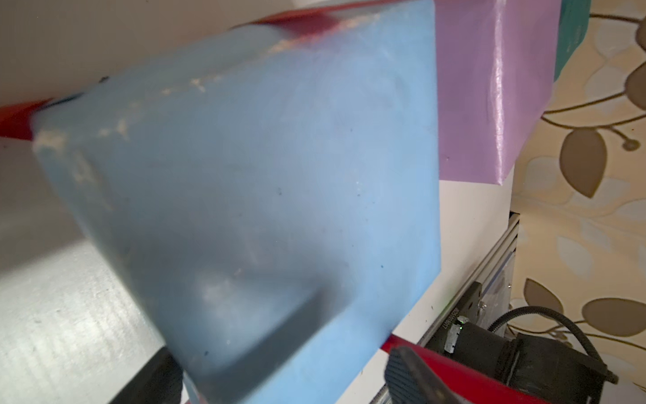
### What distance separates the light blue box at <276, 157> from the spot at <78, 360> (metres)?
0.126 metres

### Depth comparison between the light blue box at <276, 157> and the spot at <629, 139>: which is farther?
the spot at <629, 139>

### does the spot at <96, 381> sit closer to the lens than the spot at <337, 161> does
no

### Along the viewing direction, how far away is the spot at <619, 334> (metres)?
0.608 metres

### Quick one: depth of the spot at <78, 360> (metres)?
0.119 metres

### Estimate depth: the spot at <414, 109>. Report lengths in metres.
0.119 metres

